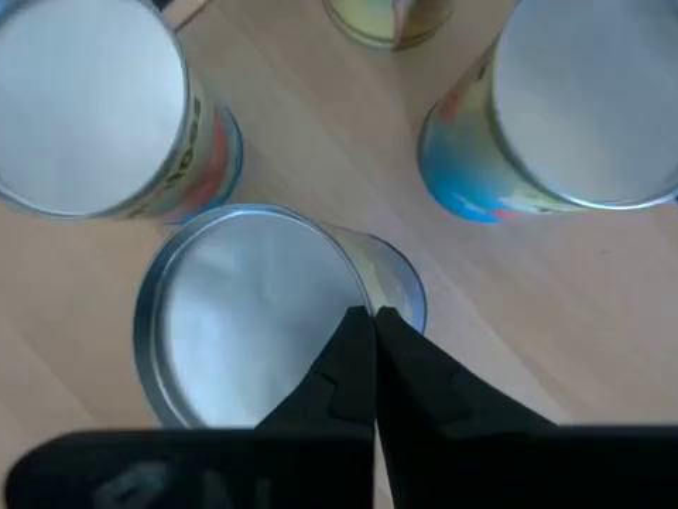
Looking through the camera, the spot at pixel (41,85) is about 12 centimeters away.
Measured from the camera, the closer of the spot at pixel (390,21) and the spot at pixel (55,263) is the spot at pixel (390,21).
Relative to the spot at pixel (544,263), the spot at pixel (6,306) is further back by 13 centimeters.
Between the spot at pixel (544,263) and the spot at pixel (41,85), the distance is 22 centimeters.
